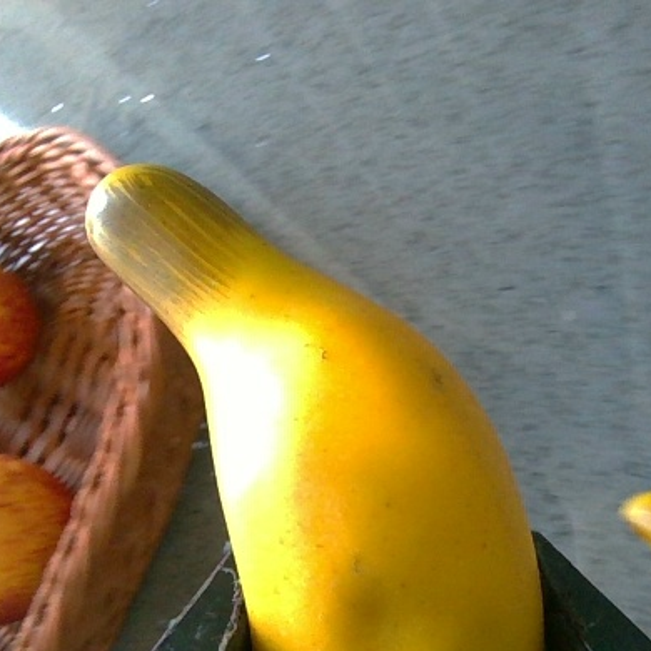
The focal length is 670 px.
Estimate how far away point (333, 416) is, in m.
0.075
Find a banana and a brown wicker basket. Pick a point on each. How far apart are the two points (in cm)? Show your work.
Banana: pixel (373, 508), depth ≈ 7.1 cm
Brown wicker basket: pixel (100, 376), depth ≈ 32.6 cm
Gap across the image ≈ 12.3 cm
Depth gap = 32.6 − 7.1 = 25.5 cm
Straight-line distance = √(gap across the image² + depth gap²) = √(12.3² + 25.5²) = 28.3 cm
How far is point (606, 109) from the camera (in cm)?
25.2
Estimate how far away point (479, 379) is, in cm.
25.9
